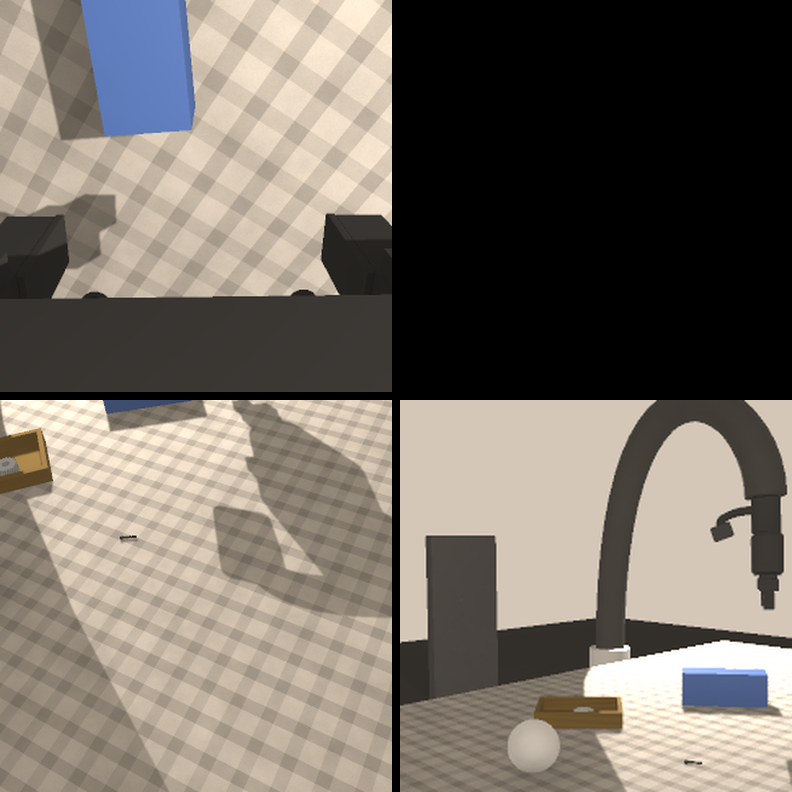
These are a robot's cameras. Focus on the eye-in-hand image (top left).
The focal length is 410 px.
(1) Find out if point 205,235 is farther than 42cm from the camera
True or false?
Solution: False.
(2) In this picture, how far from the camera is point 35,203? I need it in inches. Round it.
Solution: 11
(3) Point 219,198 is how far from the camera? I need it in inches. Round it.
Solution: 11
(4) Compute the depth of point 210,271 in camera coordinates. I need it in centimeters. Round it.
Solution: 31
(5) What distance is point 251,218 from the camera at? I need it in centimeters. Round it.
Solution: 29
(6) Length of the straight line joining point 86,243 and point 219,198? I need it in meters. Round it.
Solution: 0.10
